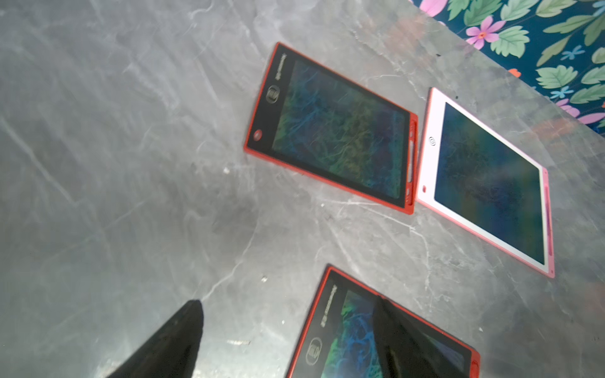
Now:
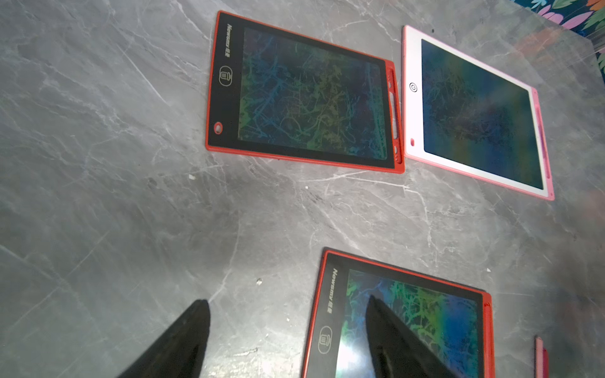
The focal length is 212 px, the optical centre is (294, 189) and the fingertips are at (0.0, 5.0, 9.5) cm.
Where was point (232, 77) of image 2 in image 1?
[278, 96]
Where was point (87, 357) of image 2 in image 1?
[103, 304]
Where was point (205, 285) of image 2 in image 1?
[216, 269]
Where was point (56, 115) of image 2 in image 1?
[131, 94]
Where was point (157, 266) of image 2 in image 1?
[180, 239]
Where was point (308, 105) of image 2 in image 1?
[337, 134]
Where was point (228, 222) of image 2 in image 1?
[249, 218]
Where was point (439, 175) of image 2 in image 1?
[445, 225]
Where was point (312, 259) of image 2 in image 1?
[315, 271]
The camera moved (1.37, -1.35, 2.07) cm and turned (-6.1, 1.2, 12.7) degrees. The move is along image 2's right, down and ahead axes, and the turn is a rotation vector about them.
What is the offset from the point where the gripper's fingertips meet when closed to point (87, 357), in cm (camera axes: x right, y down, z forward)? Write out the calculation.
In image 1: (103, 304)
Lens distortion: small
Without the rotation = (103, 304) rotated by (6.1, -1.2, -12.7) degrees = (133, 315)
Shift in x = 133 - 87 = 46 px
Pixels from centre = 133 - 294 = -161 px
Depth = (focal length * move right - pixels from centre * move ahead) / shift = (212 * 1.37 - (-161) * 2.07) / 46 = (290.44 - (-333.27)) / 46 = 623.71 / 46 = 13.6 cm
Right of the camera: about -13.4 cm
Down from the camera: about 10.2 cm
From the fingertips = (right, down, depth) - fingertips = (-13.4, 10.2, 13.6) - (0.0, 5.0, 9.5) = (-13.4, 5.2, 4.1) cm
Would the fingertips close on that exact spot? no
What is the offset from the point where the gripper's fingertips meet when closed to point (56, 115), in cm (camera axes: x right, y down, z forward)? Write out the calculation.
In image 1: (131, 94)
Lens distortion: small, but non-square pixels can throw off triangulation
Depth by eye: about 16.6 cm
Right of the camera: about -18.8 cm
Down from the camera: about -5.5 cm
From the fingertips = (right, down, depth) - fingertips = (-18.8, -5.5, 16.6) - (0.0, 5.0, 9.5) = (-18.8, -10.5, 7.1) cm
Would the fingertips close on that exact spot? no
